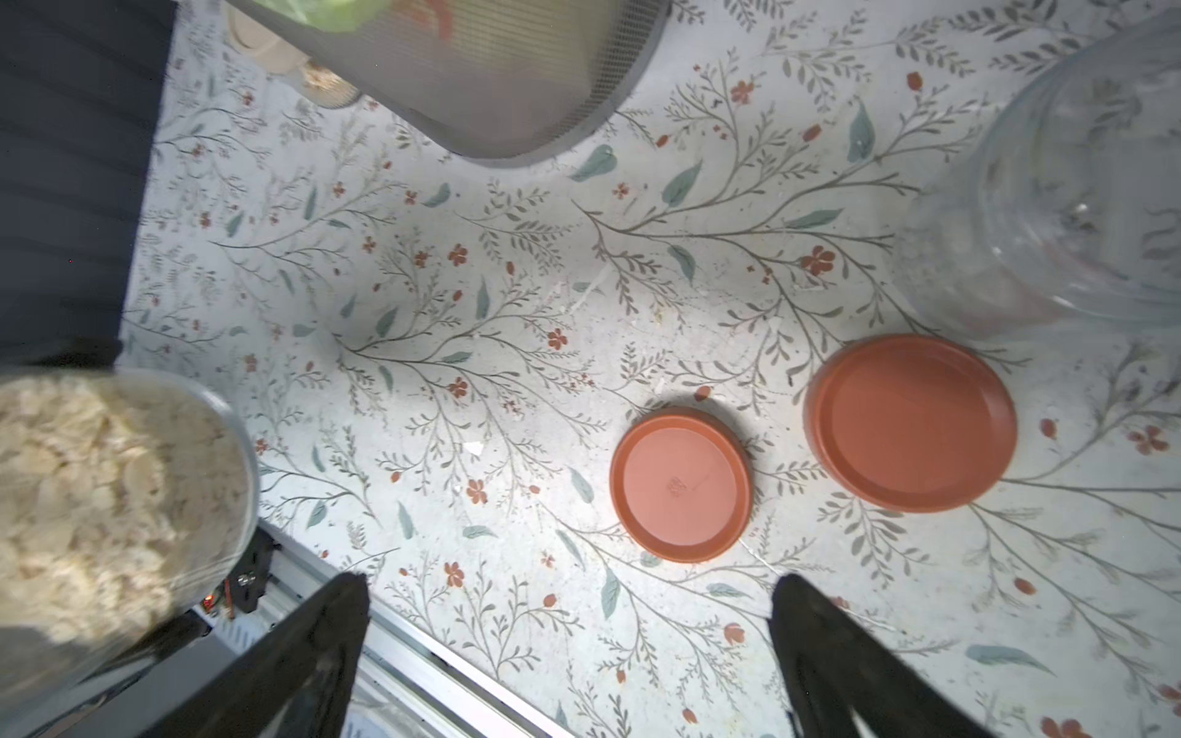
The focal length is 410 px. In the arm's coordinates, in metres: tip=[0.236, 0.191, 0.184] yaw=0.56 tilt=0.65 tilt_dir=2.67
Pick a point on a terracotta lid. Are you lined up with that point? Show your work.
Terracotta lid: pixel (908, 408)
Where the gripper would land if lowered vertically: (673, 477)
Offset right in the picture ≈ 0.114 m
Offset up in the picture ≈ 0.038 m
Picture right, in the arm's axes = (cos(yaw), sin(yaw)) = (cos(0.56), sin(0.56)) = (0.847, 0.531)
Picture up, in the arm's axes = (-sin(yaw), cos(yaw)) = (-0.531, 0.847)
Move = offset right · picture right + offset up · picture up = 0.114 · (0.847, 0.531) + 0.038 · (-0.531, 0.847) = (0.076, 0.093) m
Goal = tip + move = (0.236, 0.191) + (0.076, 0.093) = (0.312, 0.284) m
Distance to move = √(0.076² + 0.093²) = 0.120 m
Lined up (within 0.02 m)? 0.120 ≥ 0.02, so no
